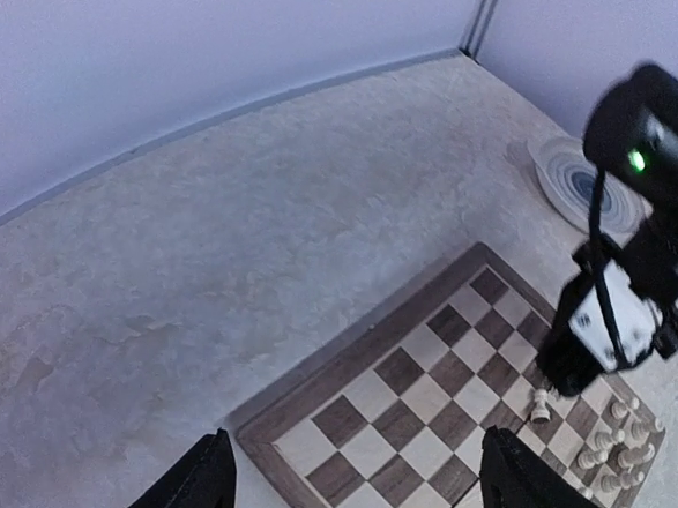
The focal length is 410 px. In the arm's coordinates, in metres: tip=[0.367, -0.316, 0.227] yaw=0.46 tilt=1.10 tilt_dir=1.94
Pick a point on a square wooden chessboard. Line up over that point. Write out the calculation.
Square wooden chessboard: at (371, 445)
Where the gripper would land: (311, 491)
Gap right in the image ≈ 0.041 m
Gap up in the image ≈ 0.034 m
Image right, in the arm's axes = (cos(yaw), sin(yaw)) = (cos(0.46), sin(0.46)) = (0.896, 0.444)
Image up, in the arm's axes = (-sin(yaw), cos(yaw)) = (-0.444, 0.896)
Move = gap right × image right + gap up × image up = 0.041 × (0.896, 0.444) + 0.034 × (-0.444, 0.896) = (0.022, 0.049) m
Goal = tip + move = (0.367, -0.316) + (0.022, 0.049) = (0.389, -0.267) m
Length of the move = √(0.022² + 0.049²) = 0.054 m
Already lined up (within 0.02 m)? 0.054 ≥ 0.02, so no
